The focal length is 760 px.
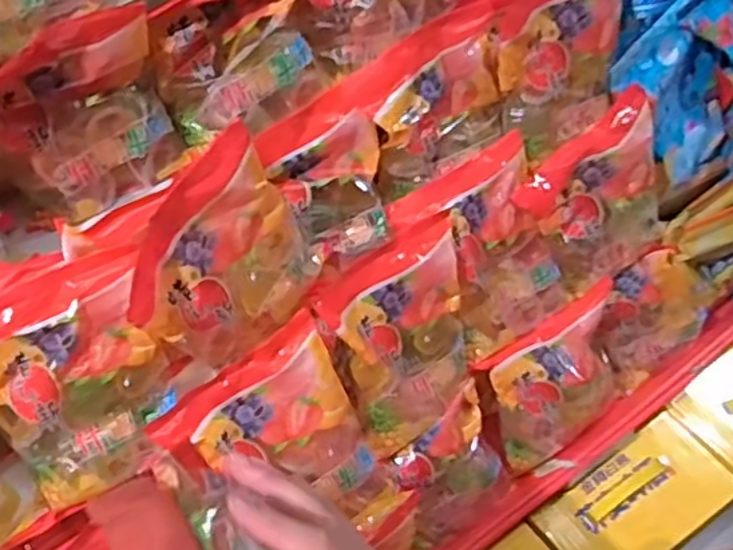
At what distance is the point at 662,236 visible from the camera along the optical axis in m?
0.845

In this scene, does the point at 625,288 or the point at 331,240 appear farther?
the point at 625,288

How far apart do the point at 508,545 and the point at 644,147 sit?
16.71 inches

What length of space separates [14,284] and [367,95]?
0.356 metres

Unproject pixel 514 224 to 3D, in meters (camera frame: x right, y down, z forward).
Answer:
(0.142, -0.047, 0.771)

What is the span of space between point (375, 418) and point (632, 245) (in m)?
0.333

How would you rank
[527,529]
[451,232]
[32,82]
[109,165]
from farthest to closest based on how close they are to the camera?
[527,529] > [451,232] > [109,165] > [32,82]

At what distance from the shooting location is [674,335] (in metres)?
0.870

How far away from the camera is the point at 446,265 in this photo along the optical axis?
0.714m

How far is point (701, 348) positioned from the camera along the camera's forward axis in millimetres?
897

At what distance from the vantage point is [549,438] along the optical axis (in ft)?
2.616

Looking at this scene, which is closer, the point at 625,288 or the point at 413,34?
the point at 413,34

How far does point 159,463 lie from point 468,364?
0.324m

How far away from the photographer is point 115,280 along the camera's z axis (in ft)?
1.909

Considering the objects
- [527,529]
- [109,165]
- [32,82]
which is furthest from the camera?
[527,529]

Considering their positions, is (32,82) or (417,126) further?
(417,126)

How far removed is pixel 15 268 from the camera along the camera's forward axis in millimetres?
594

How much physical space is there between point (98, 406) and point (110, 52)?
0.281 m

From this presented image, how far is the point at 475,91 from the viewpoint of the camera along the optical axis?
77.9 cm

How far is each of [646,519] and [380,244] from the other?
414 mm

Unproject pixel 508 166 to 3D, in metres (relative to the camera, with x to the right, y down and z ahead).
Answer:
(0.135, -0.102, 0.768)

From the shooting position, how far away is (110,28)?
575mm

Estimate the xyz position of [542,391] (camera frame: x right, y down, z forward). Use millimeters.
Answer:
(173, 118, 770)
